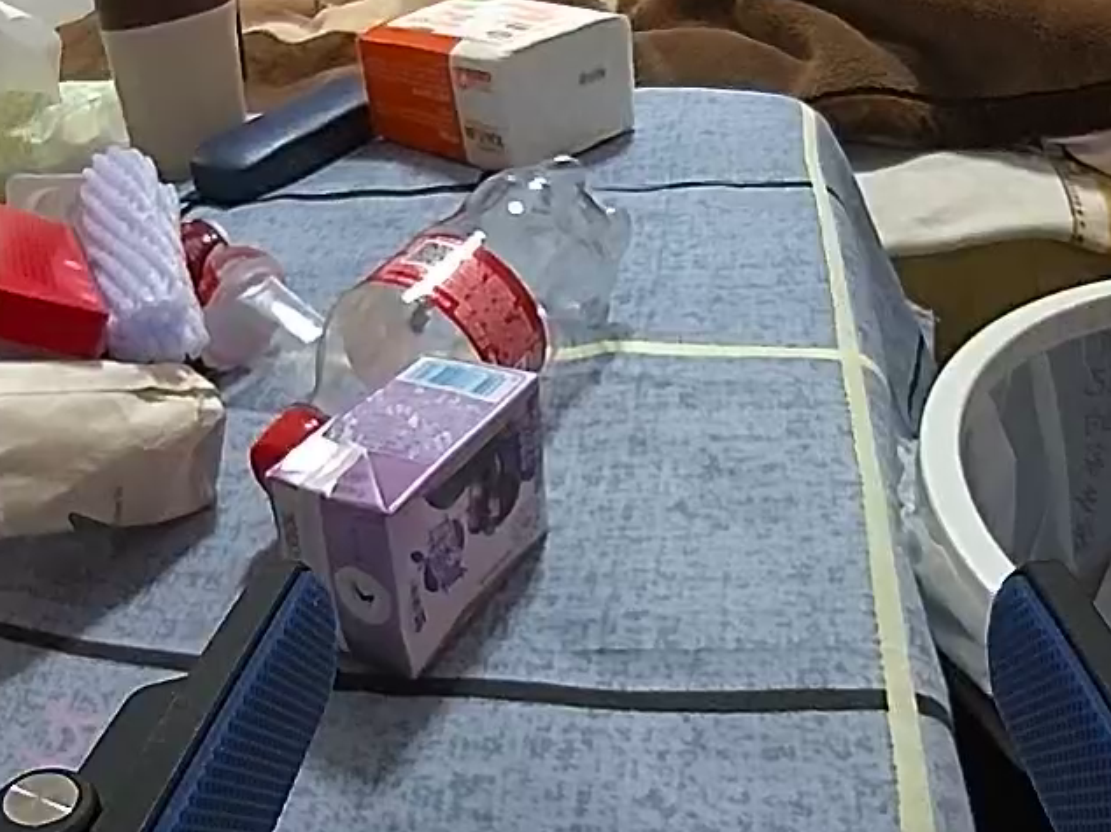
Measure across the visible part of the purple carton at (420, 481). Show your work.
Physical span ~ 5.8 cm
Edges: (363, 400), (494, 586)
Span in the image = sqrt((494 - 363)**2 + (586 - 400)**2) = 228 px
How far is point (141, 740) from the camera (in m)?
0.082
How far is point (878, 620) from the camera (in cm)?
25.3
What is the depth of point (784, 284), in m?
0.411
